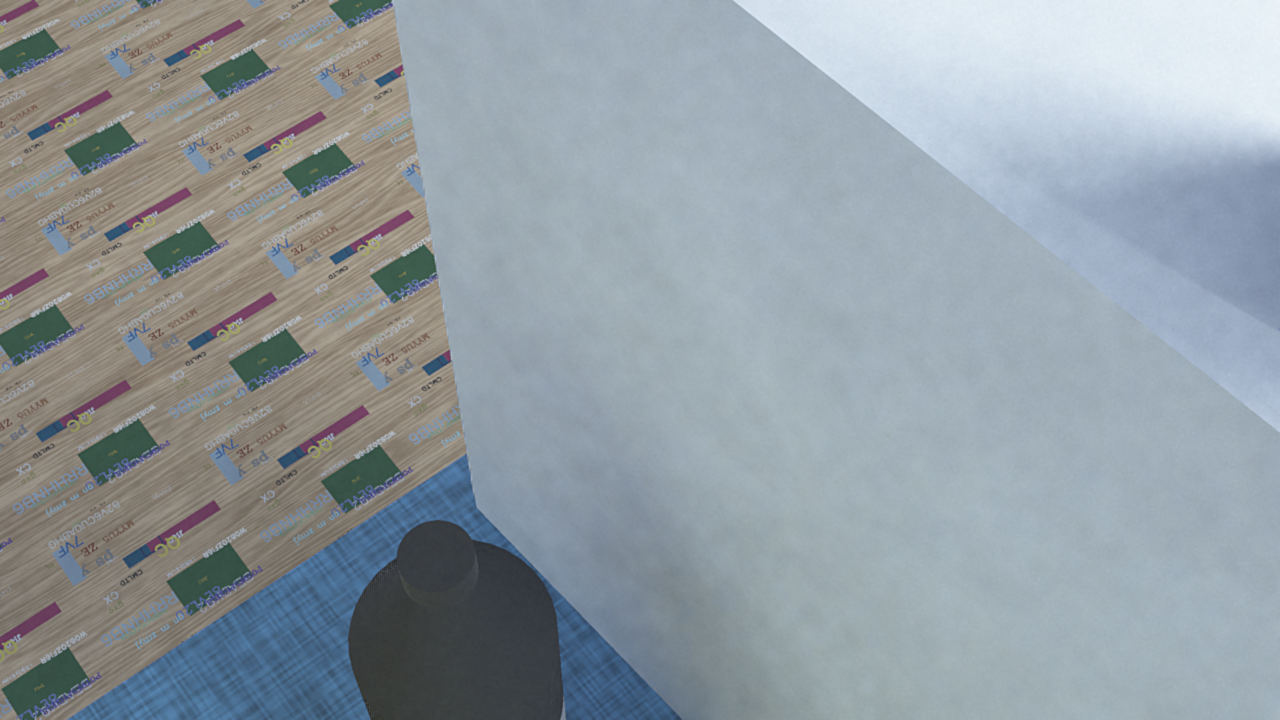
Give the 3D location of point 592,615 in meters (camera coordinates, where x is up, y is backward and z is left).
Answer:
(-0.142, -0.957, 0.026)

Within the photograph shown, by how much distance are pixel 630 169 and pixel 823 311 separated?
0.292ft

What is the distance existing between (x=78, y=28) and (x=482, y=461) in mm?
1465

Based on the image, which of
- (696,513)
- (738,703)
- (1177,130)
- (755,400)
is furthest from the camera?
(738,703)

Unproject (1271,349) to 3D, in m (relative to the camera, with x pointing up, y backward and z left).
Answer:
(0.002, -0.408, -0.150)

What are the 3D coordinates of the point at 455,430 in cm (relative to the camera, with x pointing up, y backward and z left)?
(-7.7, -188.2, 20.2)

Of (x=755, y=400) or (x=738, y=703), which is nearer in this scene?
(x=755, y=400)

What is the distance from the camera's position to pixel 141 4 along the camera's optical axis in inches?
86.56

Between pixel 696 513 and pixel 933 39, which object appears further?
pixel 696 513

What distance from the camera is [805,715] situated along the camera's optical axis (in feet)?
2.557

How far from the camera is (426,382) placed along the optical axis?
191.3 cm

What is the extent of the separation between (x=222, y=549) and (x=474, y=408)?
99.8 centimetres

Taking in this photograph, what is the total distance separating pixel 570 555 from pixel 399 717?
231mm

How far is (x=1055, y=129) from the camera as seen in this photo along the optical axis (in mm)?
442

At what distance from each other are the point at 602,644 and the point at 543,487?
0.132 metres

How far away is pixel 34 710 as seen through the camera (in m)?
1.714

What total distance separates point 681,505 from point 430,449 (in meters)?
1.159

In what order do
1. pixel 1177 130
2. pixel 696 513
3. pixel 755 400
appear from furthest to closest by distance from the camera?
pixel 696 513
pixel 755 400
pixel 1177 130

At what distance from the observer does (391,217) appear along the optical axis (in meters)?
2.029

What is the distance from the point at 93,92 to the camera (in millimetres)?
2123

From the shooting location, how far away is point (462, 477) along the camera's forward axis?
1020 mm

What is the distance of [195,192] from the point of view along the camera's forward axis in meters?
2.046

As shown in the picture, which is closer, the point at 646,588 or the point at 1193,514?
the point at 1193,514
